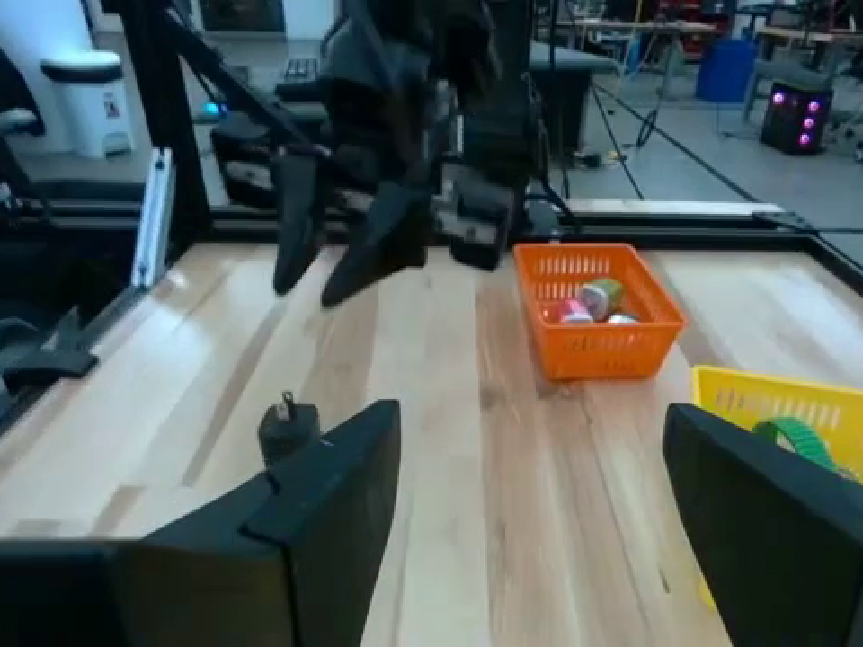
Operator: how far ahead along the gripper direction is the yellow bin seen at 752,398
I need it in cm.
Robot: Estimated 24.0 cm.
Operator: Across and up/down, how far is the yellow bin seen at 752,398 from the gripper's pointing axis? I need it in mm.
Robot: It's 164 mm right and 118 mm down in the gripper's frame.
